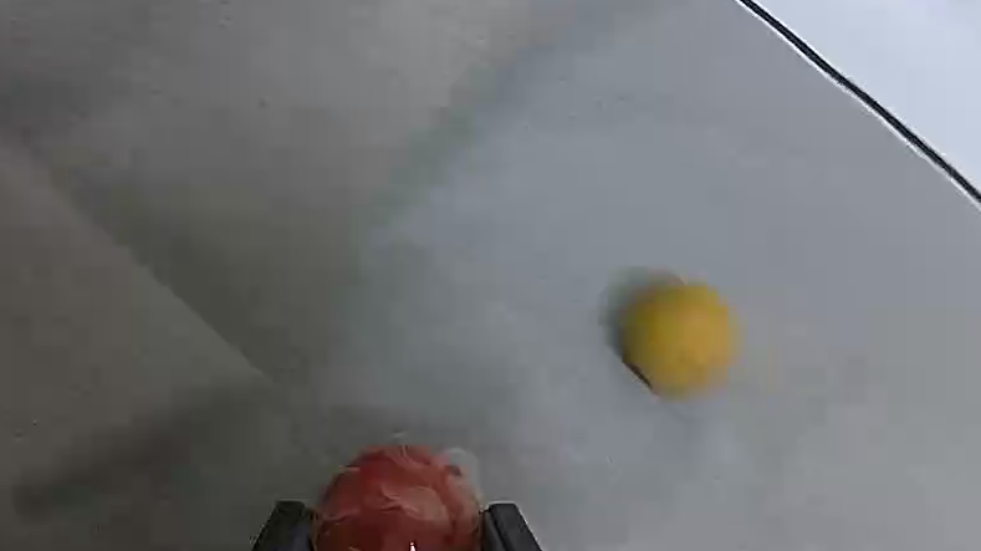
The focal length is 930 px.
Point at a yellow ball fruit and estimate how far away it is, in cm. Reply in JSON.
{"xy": [675, 336], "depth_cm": 22.3}
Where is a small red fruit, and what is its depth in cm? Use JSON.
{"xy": [399, 529], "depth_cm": 14.2}
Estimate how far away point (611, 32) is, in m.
0.279
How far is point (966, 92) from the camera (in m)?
0.303
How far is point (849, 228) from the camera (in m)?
0.264
